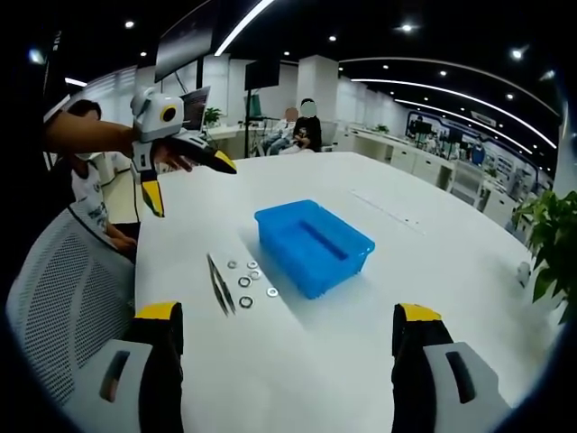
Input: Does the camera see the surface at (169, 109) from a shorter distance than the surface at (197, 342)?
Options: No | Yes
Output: No
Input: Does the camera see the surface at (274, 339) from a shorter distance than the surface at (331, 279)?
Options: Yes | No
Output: Yes
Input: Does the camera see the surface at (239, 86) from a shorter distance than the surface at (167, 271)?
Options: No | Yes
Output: No
